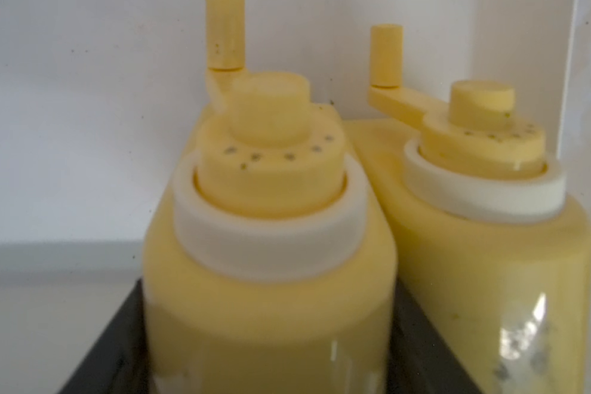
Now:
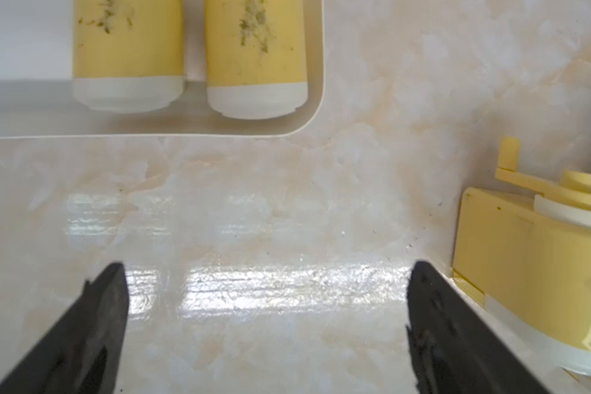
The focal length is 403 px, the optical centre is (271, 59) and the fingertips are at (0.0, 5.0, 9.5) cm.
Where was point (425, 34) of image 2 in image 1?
out of view
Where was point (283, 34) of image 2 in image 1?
[574, 380]
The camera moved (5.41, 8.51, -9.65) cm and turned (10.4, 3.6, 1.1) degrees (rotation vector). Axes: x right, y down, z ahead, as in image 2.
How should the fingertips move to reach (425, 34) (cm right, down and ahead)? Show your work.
In image 1: out of view, so can't triangulate
Depth ~ 27.1 cm
Right of the camera = (x - centre x) * depth / focal length = (425 - 271) * 27.1 / 403 = 10.4 cm
Down from the camera = (y - centre y) * depth / focal length = (34 - 59) * 27.1 / 403 = -1.7 cm
Offset = (right, down, depth) - fingertips = (10.4, -1.7, 27.1) - (0.0, 5.0, 9.5) = (10.4, -6.7, 17.6) cm
If I closed now, would that point be between the fingertips? no
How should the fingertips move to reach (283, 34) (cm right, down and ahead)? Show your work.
In image 1: (574, 380)
Lens distortion: small
Corrected for the turn = (574, 380) rotated by (-10.4, -3.6, -1.1) degrees = (593, 493)
Parallax in y = 493 - 34 = 459 px
Pixels from centre = 493 - 59 = 434 px
Depth = (focal length * move down - pixels from centre * move ahead) / parallax = (403 * 8.51 - 434 * (-9.65)) / 459 = (3429.53 - (-4188.1)) / 459 = 7617.63 / 459 = 16.6 cm
Right of the camera = (x - centre x) * depth / focal length = (283 - 271) * 16.6 / 403 = 0.5 cm
Down from the camera = (y - centre y) * depth / focal length = (34 - 59) * 16.6 / 403 = -1.0 cm
Offset = (right, down, depth) - fingertips = (0.5, -1.0, 16.6) - (0.0, 5.0, 9.5) = (0.5, -6.0, 7.1) cm
If I closed now, would that point be between the fingertips? no
